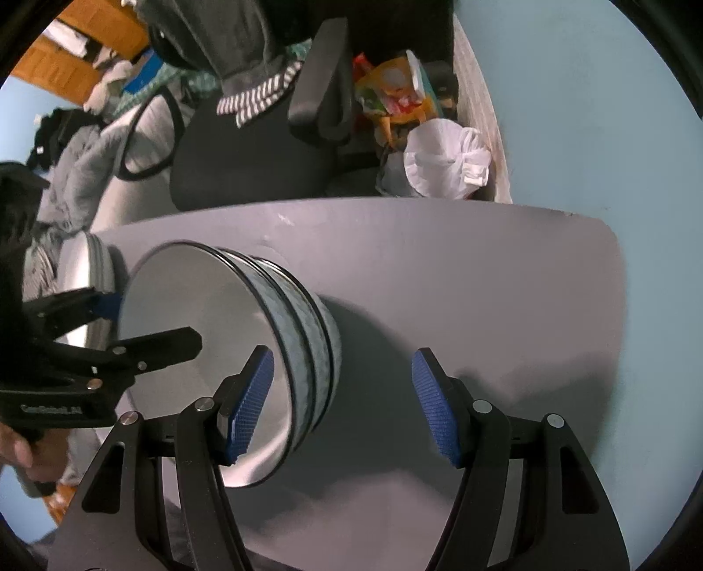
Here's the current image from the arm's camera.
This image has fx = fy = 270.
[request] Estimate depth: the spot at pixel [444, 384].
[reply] 8.6 centimetres
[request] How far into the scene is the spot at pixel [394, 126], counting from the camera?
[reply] 59.6 centimetres
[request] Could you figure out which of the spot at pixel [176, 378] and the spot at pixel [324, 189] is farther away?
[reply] the spot at pixel [324, 189]
